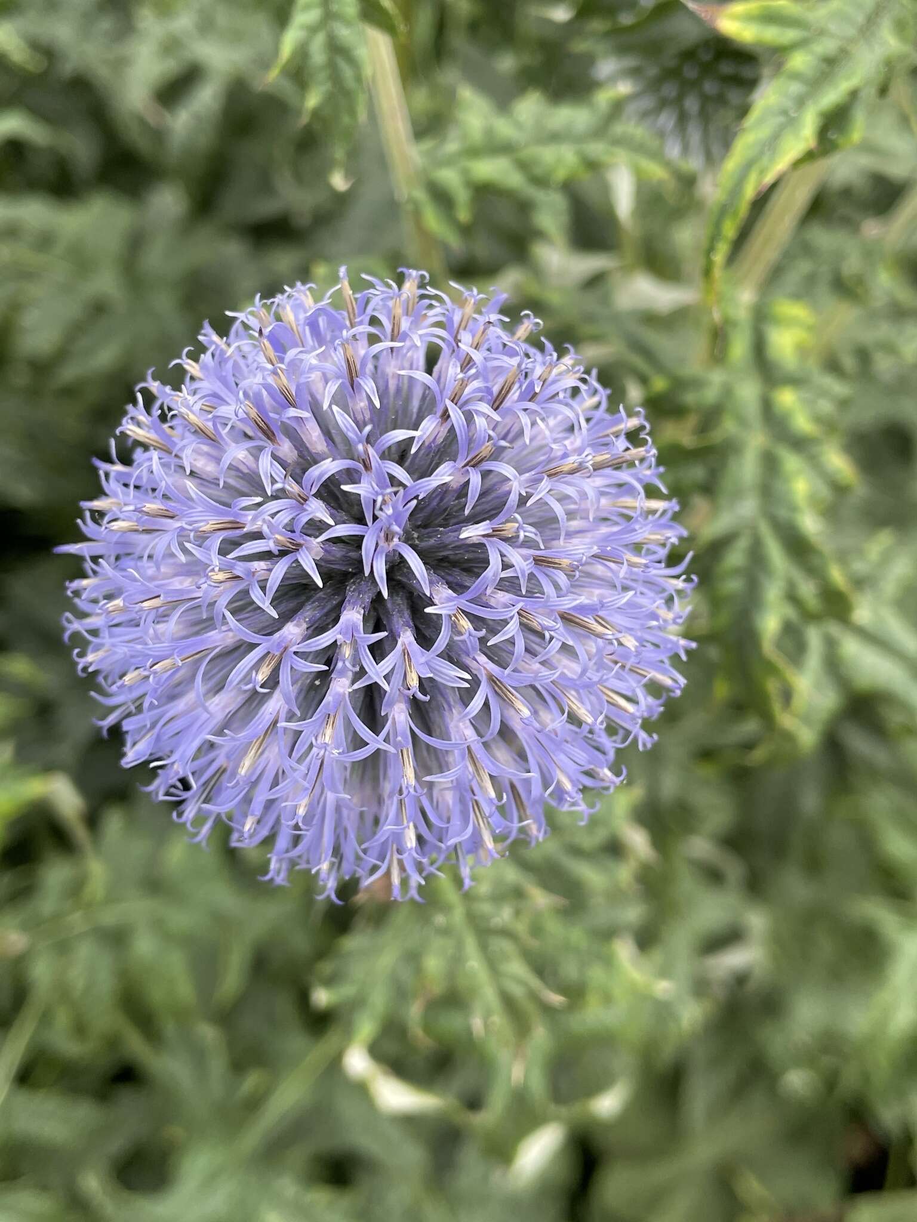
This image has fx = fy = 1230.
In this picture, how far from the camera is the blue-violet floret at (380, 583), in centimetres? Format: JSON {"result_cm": 10.0}
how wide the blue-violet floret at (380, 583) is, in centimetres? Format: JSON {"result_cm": 5.3}
